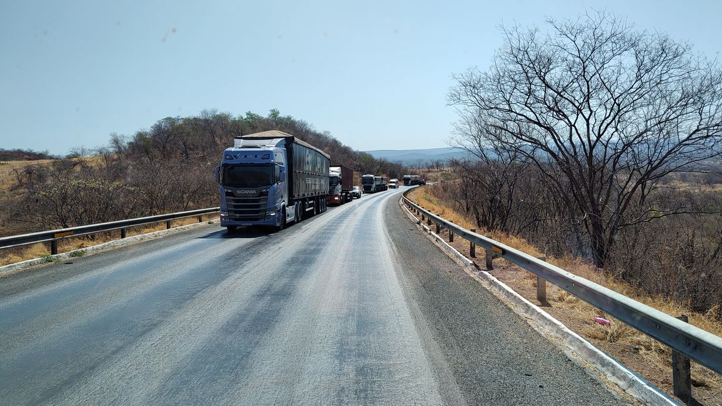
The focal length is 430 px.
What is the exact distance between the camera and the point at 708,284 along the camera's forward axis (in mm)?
12688

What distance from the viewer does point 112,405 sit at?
3.29m

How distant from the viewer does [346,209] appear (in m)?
34.5

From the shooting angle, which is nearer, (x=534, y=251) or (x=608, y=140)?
(x=534, y=251)

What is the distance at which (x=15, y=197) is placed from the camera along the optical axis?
93.0ft

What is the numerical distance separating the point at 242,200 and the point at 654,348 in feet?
46.2

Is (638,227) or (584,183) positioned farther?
(638,227)

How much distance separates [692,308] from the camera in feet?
36.9

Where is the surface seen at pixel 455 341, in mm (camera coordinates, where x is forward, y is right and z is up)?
(4801, 1052, -1538)

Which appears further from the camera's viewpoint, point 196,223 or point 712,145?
point 196,223

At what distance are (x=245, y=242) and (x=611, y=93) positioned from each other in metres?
12.4

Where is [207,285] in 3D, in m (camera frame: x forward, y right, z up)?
(7.55, -2.68, -1.45)

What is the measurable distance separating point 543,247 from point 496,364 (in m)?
14.1

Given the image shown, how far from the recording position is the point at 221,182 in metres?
16.4

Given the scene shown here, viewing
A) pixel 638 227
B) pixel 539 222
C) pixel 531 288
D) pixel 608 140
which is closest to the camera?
pixel 531 288

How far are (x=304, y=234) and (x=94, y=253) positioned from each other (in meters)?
6.96

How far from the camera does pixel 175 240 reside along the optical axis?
568 inches

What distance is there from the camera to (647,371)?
3918 mm

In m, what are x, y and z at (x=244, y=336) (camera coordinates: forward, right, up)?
(4.89, -1.32, -1.52)

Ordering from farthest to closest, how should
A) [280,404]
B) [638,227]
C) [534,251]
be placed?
1. [638,227]
2. [534,251]
3. [280,404]

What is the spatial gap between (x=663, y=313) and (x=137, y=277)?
27.0ft

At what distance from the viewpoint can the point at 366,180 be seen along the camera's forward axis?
241ft

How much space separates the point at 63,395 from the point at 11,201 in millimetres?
27271
